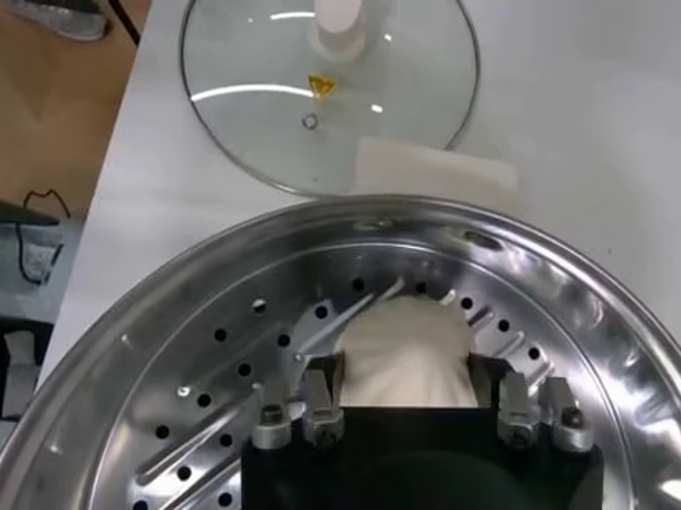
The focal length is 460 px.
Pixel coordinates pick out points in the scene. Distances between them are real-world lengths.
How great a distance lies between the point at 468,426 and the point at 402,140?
0.33 m

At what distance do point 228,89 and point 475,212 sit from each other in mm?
326

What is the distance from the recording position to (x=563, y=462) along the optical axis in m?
0.13

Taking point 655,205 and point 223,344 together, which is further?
point 655,205

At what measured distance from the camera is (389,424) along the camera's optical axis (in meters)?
0.15

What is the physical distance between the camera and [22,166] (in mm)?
1193

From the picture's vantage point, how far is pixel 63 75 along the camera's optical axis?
1.25 metres

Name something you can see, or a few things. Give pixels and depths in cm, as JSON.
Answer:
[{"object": "steamed baozi", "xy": [405, 359], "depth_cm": 22.3}]

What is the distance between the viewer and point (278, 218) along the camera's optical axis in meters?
0.18

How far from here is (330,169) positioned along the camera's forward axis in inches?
16.76

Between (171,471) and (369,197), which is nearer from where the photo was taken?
(369,197)

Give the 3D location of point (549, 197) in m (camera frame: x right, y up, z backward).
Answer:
(0.204, 0.056, -0.423)

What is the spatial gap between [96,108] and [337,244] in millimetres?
1234

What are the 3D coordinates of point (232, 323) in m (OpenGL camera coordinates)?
(-0.055, -0.036, -0.242)

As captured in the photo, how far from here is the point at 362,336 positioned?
0.24 metres

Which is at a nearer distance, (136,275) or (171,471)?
(171,471)

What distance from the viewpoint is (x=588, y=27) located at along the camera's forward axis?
46.2 centimetres

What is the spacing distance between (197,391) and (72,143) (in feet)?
3.90
